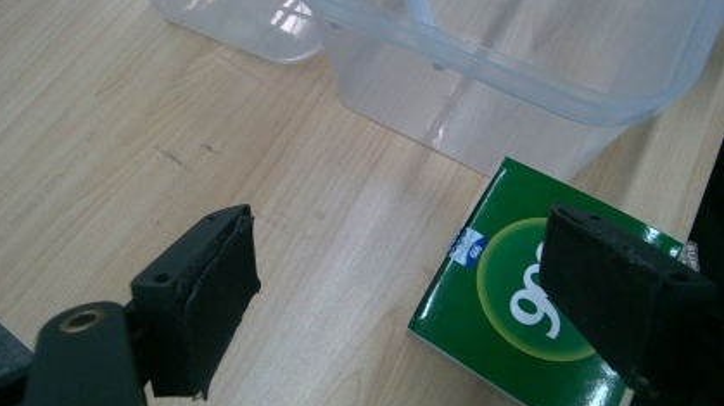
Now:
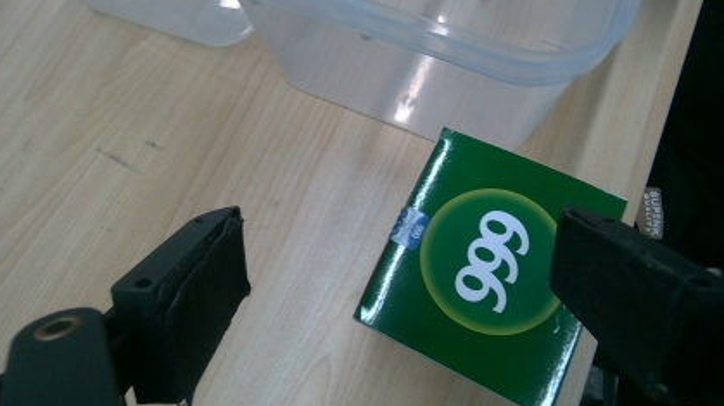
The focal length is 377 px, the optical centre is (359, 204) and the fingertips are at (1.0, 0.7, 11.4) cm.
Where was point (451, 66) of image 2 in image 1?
[509, 97]
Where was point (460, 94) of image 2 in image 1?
[514, 127]
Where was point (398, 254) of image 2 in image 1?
[454, 272]
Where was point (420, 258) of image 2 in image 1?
[477, 277]
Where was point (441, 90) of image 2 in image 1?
[494, 121]
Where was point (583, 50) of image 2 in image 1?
[647, 97]
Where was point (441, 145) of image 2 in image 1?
[501, 172]
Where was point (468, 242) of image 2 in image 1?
[525, 266]
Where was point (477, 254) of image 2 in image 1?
[533, 280]
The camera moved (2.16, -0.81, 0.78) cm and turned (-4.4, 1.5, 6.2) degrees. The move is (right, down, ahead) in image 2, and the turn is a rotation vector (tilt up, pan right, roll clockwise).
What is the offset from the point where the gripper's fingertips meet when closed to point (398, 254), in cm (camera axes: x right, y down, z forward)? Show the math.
Match in image 1: (454, 272)
Lens distortion: small
With the camera's turn undone = (454, 272) rotated by (4.4, -1.5, -6.2) degrees = (448, 232)
Disparity in x = 448 - 398 = 50 px
Pixels from centre = 448 - 359 = 89 px
Depth = (focal length * move right - pixels from centre * move ahead) / disparity = (377 * 2.16 - 89 * 0.78) / 50 = (814.32 - 69.42) / 50 = 744.9 / 50 = 14.9 cm
Right of the camera = (x - centre x) * depth / focal length = (398 - 359) * 14.9 / 377 = 1.5 cm
Down from the camera = (y - centre y) * depth / focal length = (254 - 204) * 14.9 / 377 = 2.0 cm
From the fingertips = (right, down, depth) - fingertips = (1.5, 2.0, 14.9) - (1.0, 0.7, 11.4) = (0.5, 1.3, 3.5) cm
If I closed now, would that point be between the fingertips? no
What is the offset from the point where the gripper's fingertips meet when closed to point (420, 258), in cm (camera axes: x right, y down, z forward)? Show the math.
Match in image 1: (477, 277)
Lens distortion: small
With the camera's turn undone = (477, 277) rotated by (4.4, -1.5, -6.2) degrees = (471, 235)
Disparity in x = 471 - 420 = 51 px
Pixels from centre = 471 - 359 = 112 px
Depth = (focal length * move right - pixels from centre * move ahead) / disparity = (377 * 2.16 - 112 * 0.78) / 51 = (814.32 - 87.36) / 51 = 726.96 / 51 = 14.3 cm
Right of the camera = (x - centre x) * depth / focal length = (420 - 359) * 14.3 / 377 = 2.3 cm
Down from the camera = (y - centre y) * depth / focal length = (258 - 204) * 14.3 / 377 = 2.0 cm
From the fingertips = (right, down, depth) - fingertips = (2.3, 2.0, 14.3) - (1.0, 0.7, 11.4) = (1.3, 1.3, 2.9) cm
If I closed now, would that point be between the fingertips? no
